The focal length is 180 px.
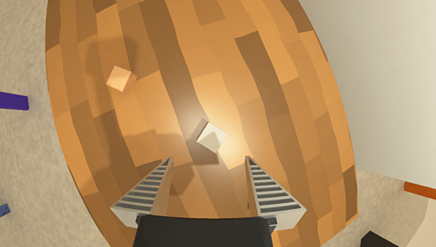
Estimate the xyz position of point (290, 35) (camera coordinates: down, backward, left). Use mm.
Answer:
(-172, -302, -141)

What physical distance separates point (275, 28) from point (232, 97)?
0.165 metres

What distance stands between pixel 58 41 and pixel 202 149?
0.374 meters

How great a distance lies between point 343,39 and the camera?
43.3 cm

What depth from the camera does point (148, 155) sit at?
0.269 metres

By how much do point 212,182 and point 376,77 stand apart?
21.12 inches

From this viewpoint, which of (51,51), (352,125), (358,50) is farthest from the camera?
(352,125)

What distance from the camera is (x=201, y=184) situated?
0.919 ft

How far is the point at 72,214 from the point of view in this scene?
1.008 meters

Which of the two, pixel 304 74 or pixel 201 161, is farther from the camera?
pixel 304 74

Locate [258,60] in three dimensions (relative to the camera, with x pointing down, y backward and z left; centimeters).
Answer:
(-10.9, -29.3, -7.0)

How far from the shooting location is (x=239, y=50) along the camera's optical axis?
0.945 feet

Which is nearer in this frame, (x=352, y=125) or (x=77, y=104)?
(x=77, y=104)

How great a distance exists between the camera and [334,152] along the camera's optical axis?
31.6cm

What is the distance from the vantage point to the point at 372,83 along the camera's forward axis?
0.392 m

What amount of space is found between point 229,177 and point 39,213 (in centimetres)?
202.4

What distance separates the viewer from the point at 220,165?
0.284 meters
